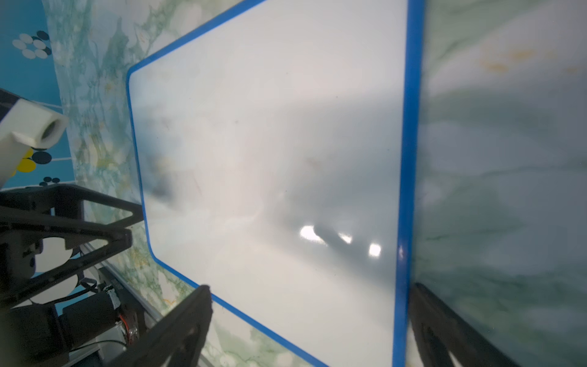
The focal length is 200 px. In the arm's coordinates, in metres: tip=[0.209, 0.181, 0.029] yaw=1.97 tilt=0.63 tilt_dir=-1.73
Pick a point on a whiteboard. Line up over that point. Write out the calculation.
Whiteboard: at (270, 159)
Going straight down, the gripper lands at: (327, 269)
Gap right in the picture ≈ -0.041 m
Gap up in the picture ≈ 0.057 m
Picture right, in the arm's axes = (cos(yaw), sin(yaw)) = (cos(1.97), sin(1.97)) = (-0.389, 0.921)
Picture up, in the arm's axes = (-sin(yaw), cos(yaw)) = (-0.921, -0.389)
Move = gap right × picture right + gap up × picture up = -0.041 × (-0.389, 0.921) + 0.057 × (-0.921, -0.389) = (-0.037, -0.060) m
Target = tip + move = (0.209, 0.181) + (-0.037, -0.060) = (0.172, 0.121) m
Distance to move = √((-0.037)² + (-0.060)²) = 0.070 m
Lined up already (within 0.02 m)? 0.070 ≥ 0.02, so no
